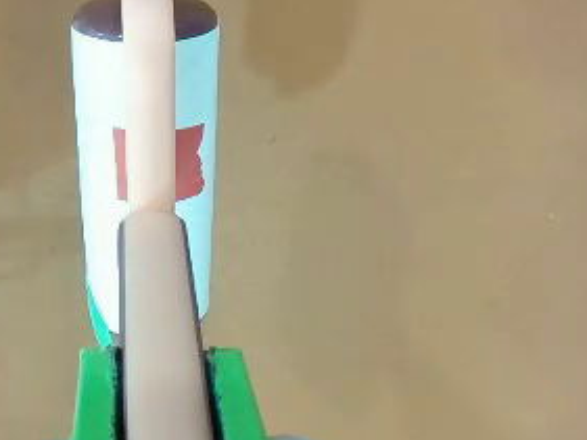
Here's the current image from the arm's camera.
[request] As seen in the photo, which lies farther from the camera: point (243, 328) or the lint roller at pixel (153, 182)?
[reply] point (243, 328)
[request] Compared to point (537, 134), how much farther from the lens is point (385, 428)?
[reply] approximately 8.1 centimetres
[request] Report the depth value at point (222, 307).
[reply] approximately 41.4 centimetres
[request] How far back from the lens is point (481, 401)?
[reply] approximately 42.2 centimetres
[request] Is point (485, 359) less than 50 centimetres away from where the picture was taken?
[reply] yes
